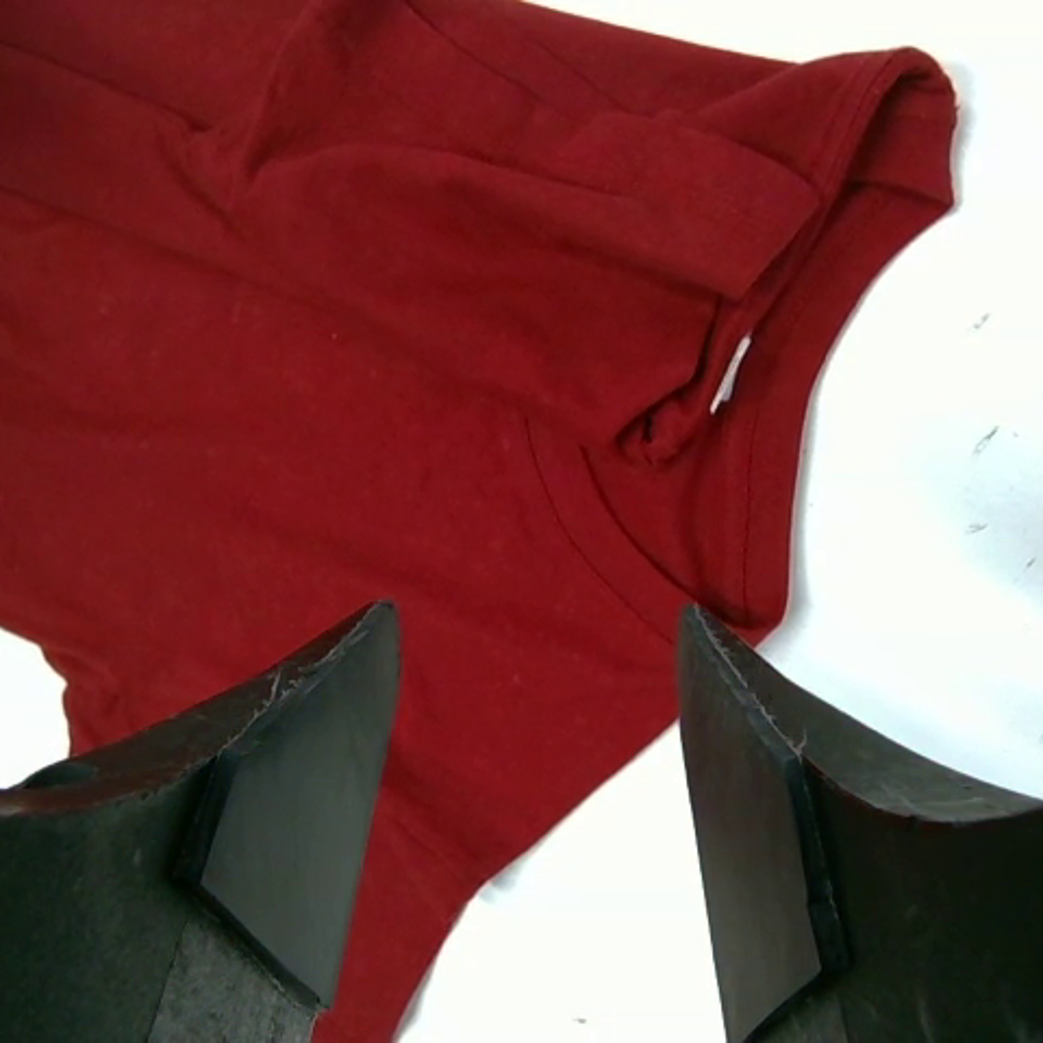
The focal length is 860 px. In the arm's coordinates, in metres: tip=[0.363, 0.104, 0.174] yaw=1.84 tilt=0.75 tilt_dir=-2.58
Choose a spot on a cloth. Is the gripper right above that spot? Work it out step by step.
Cloth: at (274, 316)
Where the gripper would land: (674, 497)
Gap right in the image ≈ -0.155 m
Gap up in the image ≈ 0.066 m
Image right, in the arm's axes = (cos(yaw), sin(yaw)) = (cos(1.84), sin(1.84)) = (-0.266, 0.964)
Image up, in the arm's axes = (-sin(yaw), cos(yaw)) = (-0.964, -0.266)
Move = gap right * image right + gap up * image up = -0.155 * (-0.266, 0.964) + 0.066 * (-0.964, -0.266) = (-0.022, -0.167) m
Goal = tip + move = (0.363, 0.104) + (-0.022, -0.167) = (0.341, -0.063) m
Length of the move = sqrt((-0.022)^2 + (-0.167)^2) = 0.168 m
Lined up (within 0.02 m)? 0.168 >= 0.02, so no
